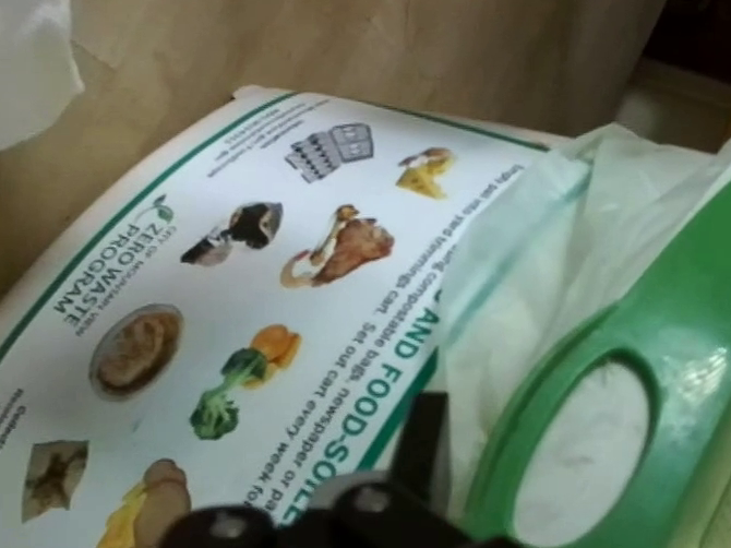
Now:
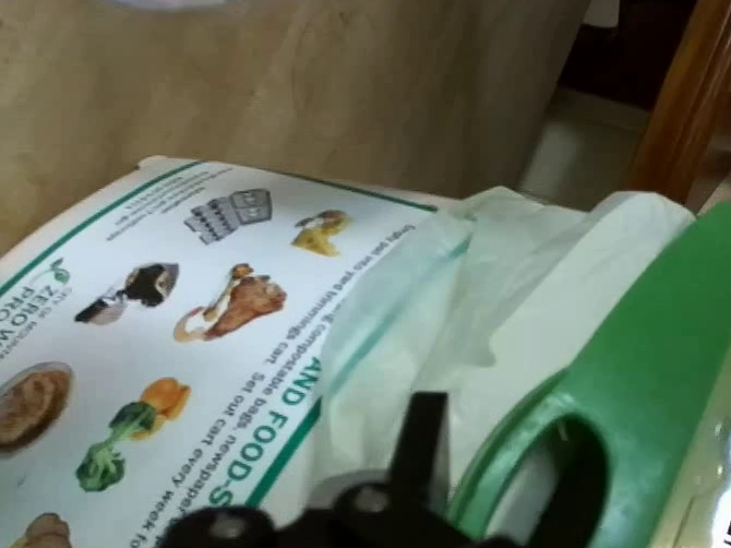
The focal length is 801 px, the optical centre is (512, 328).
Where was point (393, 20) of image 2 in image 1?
out of view
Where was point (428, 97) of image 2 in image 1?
[525, 48]
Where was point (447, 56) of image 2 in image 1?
[547, 7]
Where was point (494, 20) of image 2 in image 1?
out of view
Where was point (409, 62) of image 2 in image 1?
[512, 9]
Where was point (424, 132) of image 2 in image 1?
[518, 84]
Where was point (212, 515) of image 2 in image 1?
on the gripper
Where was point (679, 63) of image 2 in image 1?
out of view
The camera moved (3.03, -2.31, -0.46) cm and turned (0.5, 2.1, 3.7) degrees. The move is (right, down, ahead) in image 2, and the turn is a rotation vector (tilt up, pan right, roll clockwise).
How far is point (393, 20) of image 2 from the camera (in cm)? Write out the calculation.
Same point in image 1: out of view, so can't triangulate
Depth by eye ≈ 42.2 cm
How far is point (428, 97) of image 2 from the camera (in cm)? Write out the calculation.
Same point in image 1: (525, 48)
Lens distortion: small
With the camera's turn undone = (525, 48) rotated by (-0.5, -2.1, -3.7) degrees = (478, 56)
Shift in x = 478 - 428 = 50 px
Pixels from centre = 478 - 512 = -34 px
Depth = (focal length × move right - pixels from centre × move ahead) / shift = (801 × 3.03 - (-34) × (-0.46)) / 50 = (2427.03 - 15.64) / 50 = 2411.39 / 50 = 48.2 cm
